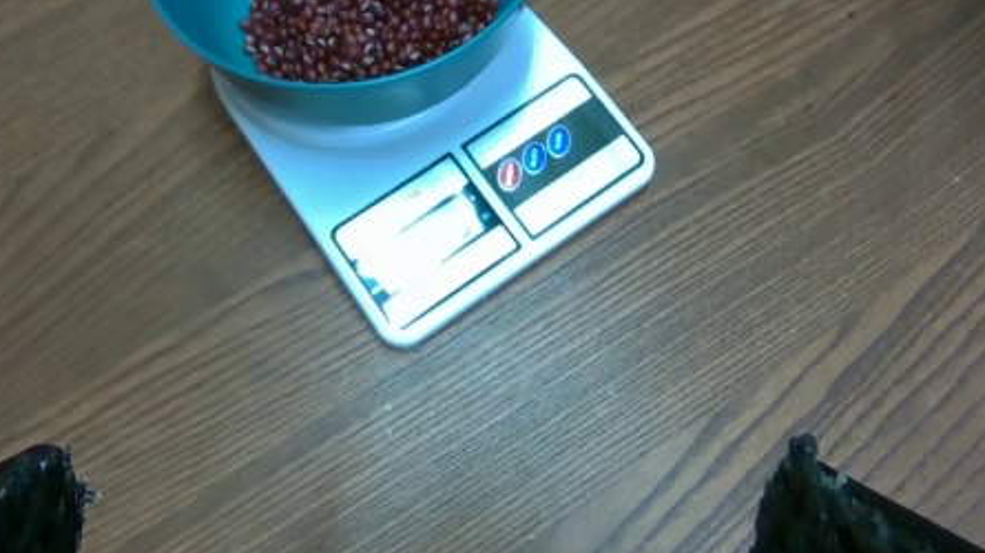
Need the left-right offset of the white scale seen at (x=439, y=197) wrt the fingertips. I need it in centimeters. Answer in a sentence.
Answer:
The arm's lateral step to align the jaws with the white scale is 0.5 cm to the right.
How far is the white scale beyond where the jaws currently end, along the gripper axis, in centimeters? Answer in a sentence.
Answer:
The axial distance from the jaws to the white scale is 23.1 cm.
